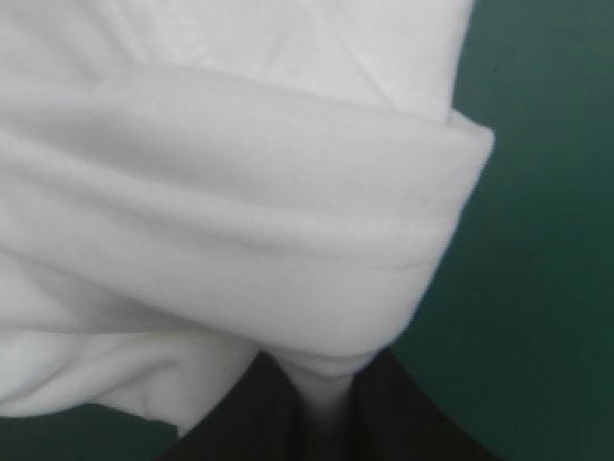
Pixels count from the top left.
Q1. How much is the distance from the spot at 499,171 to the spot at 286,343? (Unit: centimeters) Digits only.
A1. 10.5

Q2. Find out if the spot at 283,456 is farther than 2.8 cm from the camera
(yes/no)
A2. Yes

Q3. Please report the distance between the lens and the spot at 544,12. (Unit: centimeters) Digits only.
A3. 15.1

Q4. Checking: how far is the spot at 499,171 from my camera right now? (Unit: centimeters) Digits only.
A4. 16.6

